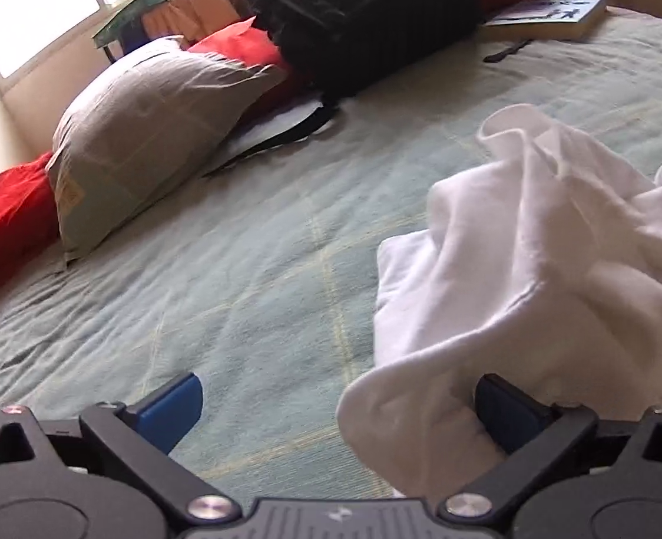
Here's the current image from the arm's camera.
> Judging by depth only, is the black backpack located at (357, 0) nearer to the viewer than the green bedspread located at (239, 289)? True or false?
false
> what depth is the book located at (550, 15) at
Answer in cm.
59.5 centimeters
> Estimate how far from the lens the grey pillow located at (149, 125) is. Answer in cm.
62.2 centimeters
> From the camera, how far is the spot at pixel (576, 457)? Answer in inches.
2.9 inches
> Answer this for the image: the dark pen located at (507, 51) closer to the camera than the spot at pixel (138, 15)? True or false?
true
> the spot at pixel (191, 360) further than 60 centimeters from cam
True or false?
false
